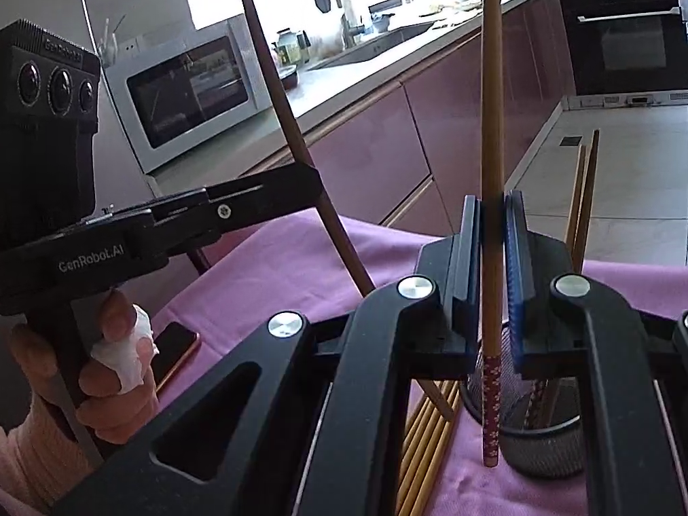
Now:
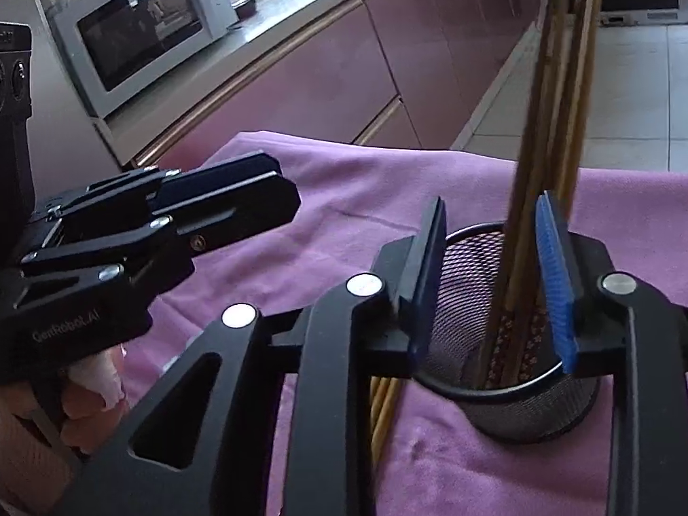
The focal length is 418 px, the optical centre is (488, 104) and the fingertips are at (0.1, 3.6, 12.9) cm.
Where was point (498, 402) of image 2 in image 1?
[527, 439]
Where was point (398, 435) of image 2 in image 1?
[448, 473]
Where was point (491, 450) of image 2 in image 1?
[524, 484]
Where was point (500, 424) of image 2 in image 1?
[529, 461]
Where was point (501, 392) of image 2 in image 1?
[530, 432]
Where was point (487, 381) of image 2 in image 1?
[522, 425]
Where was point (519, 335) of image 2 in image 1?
[550, 394]
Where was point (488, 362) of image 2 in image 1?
[524, 412]
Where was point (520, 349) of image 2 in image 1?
[551, 407]
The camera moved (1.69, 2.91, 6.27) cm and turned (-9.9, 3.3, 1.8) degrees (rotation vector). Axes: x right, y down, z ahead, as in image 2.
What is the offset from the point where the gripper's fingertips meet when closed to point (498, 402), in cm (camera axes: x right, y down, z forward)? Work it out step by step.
Match in image 1: (527, 439)
Lens distortion: too large to triangulate
Depth ~ 11.5 cm
Right of the camera ~ 0.3 cm
Down from the camera ~ 10.1 cm
From the fingertips = (right, down, depth) - fingertips = (0.3, 10.1, 11.5) - (0.1, 3.6, 12.9) = (0.2, 6.5, -1.4) cm
Between the fingers? no
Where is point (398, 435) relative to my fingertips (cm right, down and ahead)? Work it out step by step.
Match in image 1: (448, 473)
Lens distortion: too large to triangulate
Depth ~ 17.7 cm
Right of the camera ~ -5.1 cm
Down from the camera ~ 18.7 cm
From the fingertips = (right, down, depth) - fingertips = (-5.1, 18.7, 17.7) - (0.1, 3.6, 12.9) = (-5.2, 15.1, 4.8) cm
Between the fingers? no
